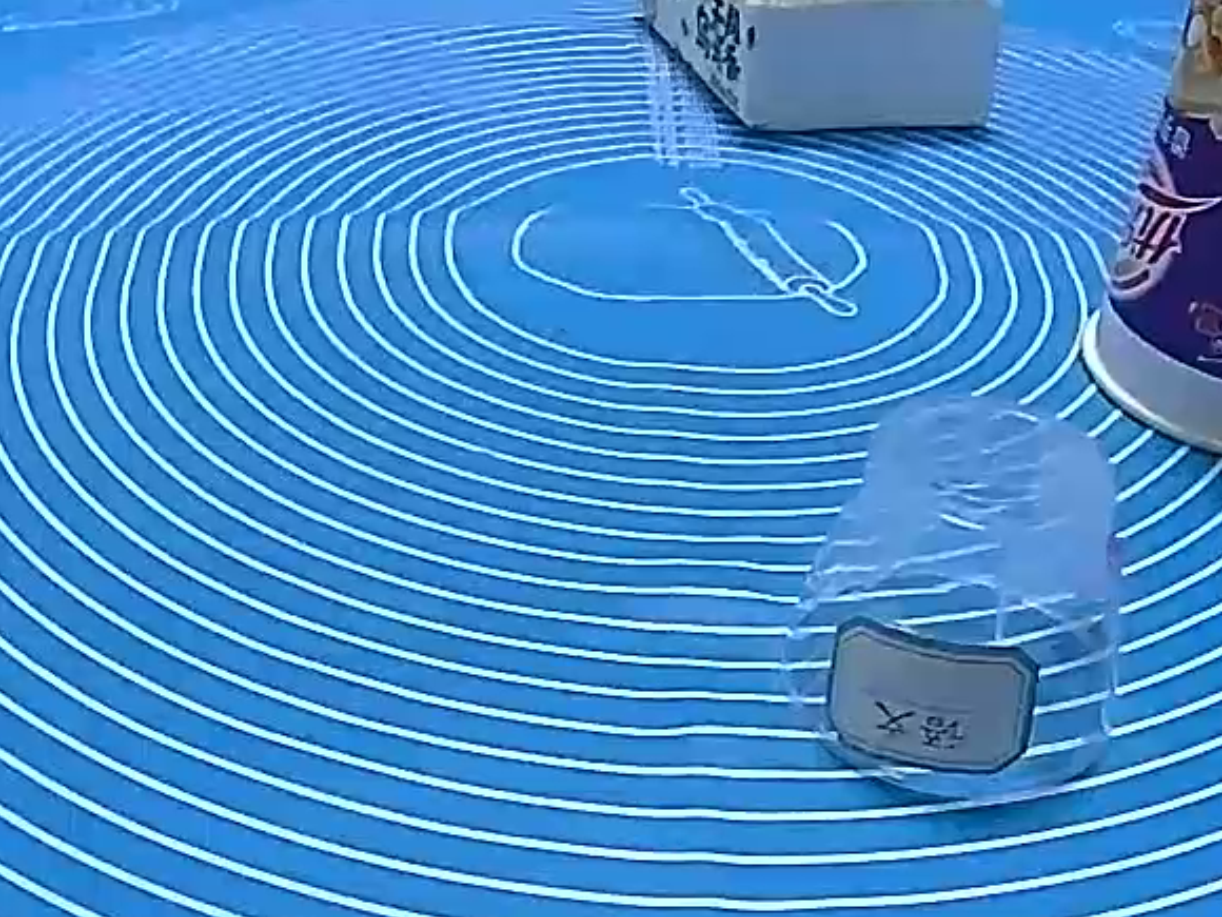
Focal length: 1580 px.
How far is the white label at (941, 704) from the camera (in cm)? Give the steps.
Real span ≈ 3.4 cm
Opposite edges: (831, 683), (1030, 722)
Span in the image = √((1030 - 831)² + (722 - 683)²) = 203 px
Distance from the camera = focal length · real span / span in the image = 1580 · 3.4 / 203 = 26.5 cm
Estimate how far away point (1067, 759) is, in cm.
26.9
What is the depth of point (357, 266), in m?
0.404
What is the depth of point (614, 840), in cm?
25.3
